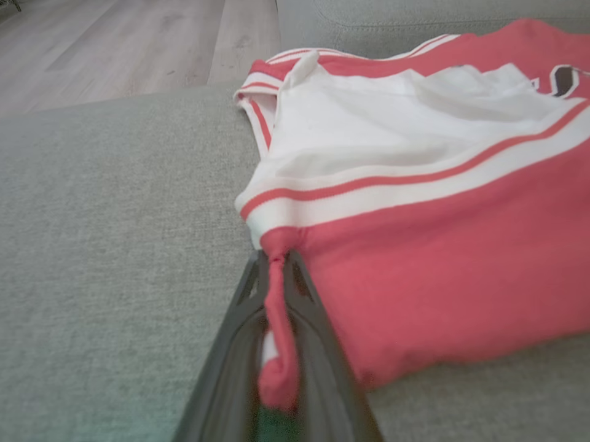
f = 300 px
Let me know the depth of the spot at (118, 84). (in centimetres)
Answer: It's 103.8 centimetres away.
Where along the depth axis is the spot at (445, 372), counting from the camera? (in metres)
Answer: The depth is 0.076 metres.
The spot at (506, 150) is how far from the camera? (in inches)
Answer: Approximately 4.4 inches.
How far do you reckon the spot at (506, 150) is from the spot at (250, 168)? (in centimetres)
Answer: That's roughly 9.8 centimetres.
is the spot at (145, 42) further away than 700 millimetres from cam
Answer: yes
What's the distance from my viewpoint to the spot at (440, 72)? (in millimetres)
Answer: Maybe 162 millimetres.
